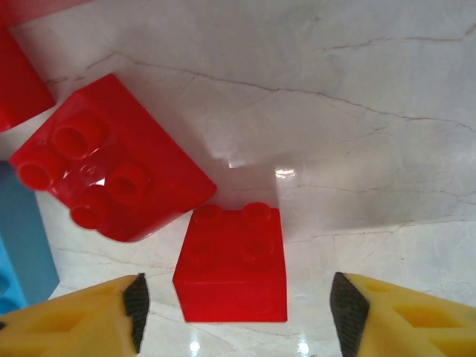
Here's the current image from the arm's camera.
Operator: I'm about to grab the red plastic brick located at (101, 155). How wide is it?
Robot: Approximately 1.6 inches
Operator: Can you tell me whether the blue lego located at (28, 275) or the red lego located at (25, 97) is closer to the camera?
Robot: The red lego
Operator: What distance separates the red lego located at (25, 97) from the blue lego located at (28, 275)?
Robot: Approximately 2.8 inches
